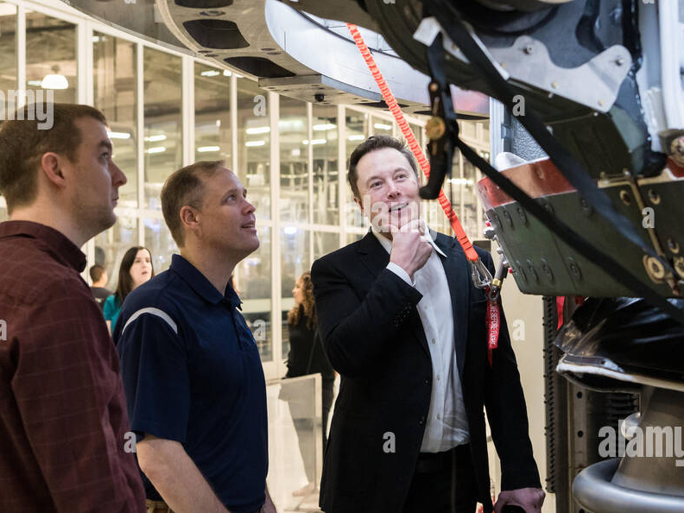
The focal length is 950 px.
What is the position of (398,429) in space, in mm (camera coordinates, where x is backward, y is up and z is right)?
(-2767, -507, 166)

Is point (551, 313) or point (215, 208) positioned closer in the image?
point (215, 208)

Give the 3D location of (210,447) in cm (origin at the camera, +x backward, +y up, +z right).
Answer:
(-279, -56, -38)

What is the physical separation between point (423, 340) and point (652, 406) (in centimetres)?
97

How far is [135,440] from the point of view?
8.73 ft

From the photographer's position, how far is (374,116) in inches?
794

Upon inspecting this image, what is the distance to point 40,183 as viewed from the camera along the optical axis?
7.21 feet

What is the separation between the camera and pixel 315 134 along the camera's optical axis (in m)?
18.3

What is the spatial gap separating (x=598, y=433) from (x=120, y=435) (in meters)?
1.95

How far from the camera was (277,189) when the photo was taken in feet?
56.2

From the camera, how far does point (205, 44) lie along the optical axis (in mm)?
2440

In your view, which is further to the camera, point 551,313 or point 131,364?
point 551,313

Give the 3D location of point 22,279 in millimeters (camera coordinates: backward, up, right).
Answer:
(-1987, -47, -656)

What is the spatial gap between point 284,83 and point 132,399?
1029 mm

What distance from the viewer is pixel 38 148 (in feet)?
7.18

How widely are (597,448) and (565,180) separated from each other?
1870 mm

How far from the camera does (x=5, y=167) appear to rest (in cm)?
222

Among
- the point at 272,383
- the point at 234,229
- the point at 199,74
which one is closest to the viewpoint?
the point at 234,229

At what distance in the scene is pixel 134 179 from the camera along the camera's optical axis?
13.9 meters

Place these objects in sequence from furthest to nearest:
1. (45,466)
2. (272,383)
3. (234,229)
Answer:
1. (272,383)
2. (234,229)
3. (45,466)

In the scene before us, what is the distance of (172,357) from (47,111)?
82 centimetres

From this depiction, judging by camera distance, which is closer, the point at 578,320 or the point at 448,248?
the point at 578,320

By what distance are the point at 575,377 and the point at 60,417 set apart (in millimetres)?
1105
